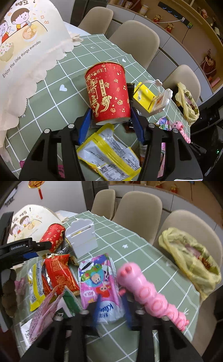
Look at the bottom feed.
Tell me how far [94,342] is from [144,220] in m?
0.783

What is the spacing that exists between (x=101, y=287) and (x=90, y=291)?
0.019 meters

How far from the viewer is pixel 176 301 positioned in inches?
4.63

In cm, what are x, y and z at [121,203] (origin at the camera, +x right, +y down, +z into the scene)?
(8.9, -66.6, 59.8)

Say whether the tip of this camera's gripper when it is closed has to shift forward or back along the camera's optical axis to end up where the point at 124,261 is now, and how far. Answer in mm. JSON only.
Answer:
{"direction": "forward", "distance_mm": 38}

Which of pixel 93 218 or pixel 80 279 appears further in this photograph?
pixel 93 218

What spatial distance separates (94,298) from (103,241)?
0.147 m

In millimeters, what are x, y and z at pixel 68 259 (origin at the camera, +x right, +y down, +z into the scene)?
(-89, -30, 162)

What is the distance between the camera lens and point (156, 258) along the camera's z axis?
170 mm

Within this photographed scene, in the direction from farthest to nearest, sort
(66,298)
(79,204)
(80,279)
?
(79,204), (80,279), (66,298)

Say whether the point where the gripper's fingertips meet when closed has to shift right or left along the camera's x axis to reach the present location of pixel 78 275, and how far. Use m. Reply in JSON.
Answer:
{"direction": "left", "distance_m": 0.058}

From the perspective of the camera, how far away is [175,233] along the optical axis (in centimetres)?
17.5

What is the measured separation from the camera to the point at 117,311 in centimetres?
11.0

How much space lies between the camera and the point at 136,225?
0.661 metres

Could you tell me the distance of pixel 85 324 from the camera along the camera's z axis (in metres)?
0.064

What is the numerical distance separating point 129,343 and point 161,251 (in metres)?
0.216

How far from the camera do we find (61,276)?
0.122 m

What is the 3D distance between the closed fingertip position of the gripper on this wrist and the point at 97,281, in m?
0.035

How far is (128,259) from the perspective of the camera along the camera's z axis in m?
0.171

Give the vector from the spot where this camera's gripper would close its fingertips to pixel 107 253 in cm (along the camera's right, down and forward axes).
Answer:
(-1.0, -8.2, 5.3)

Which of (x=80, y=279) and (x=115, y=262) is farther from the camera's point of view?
(x=115, y=262)

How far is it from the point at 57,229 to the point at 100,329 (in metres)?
0.244

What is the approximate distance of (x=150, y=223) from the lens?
21.56 inches

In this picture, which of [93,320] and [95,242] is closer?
[93,320]

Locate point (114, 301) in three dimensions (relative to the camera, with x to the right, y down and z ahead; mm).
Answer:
(4, 37, 115)

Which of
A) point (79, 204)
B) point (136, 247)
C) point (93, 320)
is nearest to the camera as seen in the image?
point (93, 320)

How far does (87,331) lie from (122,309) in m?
0.061
